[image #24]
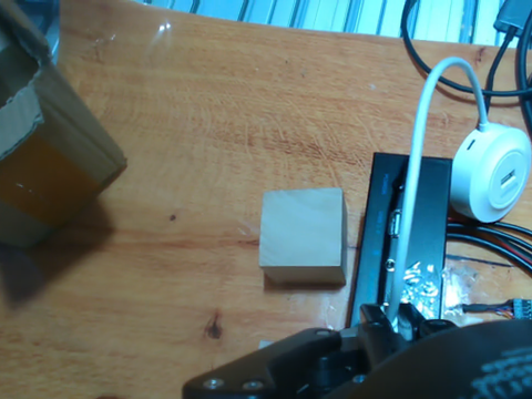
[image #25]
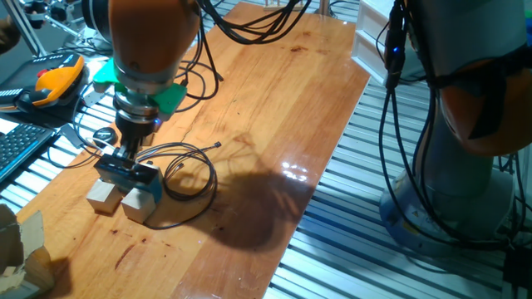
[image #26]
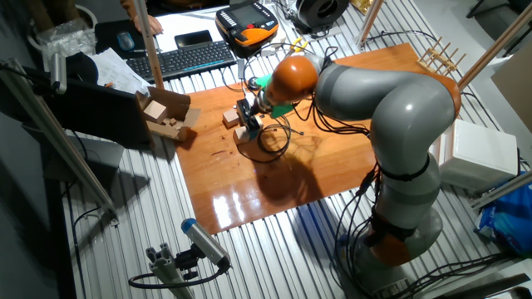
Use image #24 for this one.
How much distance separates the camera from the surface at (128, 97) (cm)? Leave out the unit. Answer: 41.3
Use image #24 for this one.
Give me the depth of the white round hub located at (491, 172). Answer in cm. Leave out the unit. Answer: 27.8
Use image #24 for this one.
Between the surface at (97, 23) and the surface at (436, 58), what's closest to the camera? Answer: surface at (436, 58)
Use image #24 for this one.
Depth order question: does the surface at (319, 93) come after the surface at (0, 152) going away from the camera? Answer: yes
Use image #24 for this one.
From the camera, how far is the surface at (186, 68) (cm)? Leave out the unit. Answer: 41.3
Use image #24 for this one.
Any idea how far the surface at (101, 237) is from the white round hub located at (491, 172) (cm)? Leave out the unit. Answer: 26.7
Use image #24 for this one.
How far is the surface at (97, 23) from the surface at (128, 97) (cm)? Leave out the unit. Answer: 7.2
